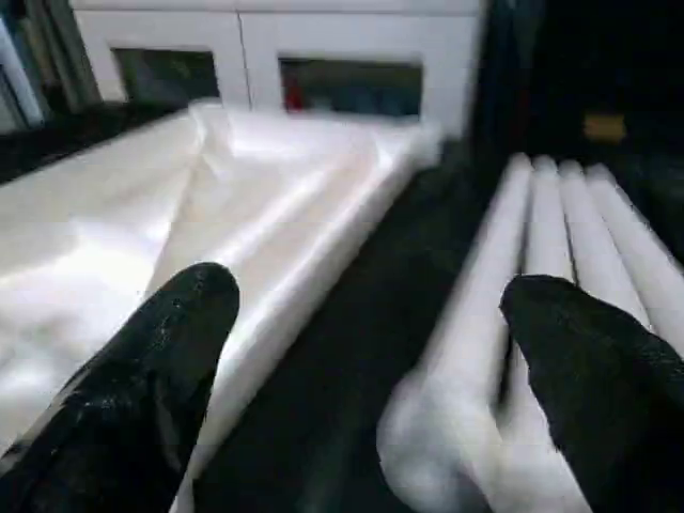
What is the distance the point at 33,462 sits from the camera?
0.050 m

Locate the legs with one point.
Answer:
(556, 235)

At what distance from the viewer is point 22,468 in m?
0.050

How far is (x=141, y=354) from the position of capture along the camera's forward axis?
67mm
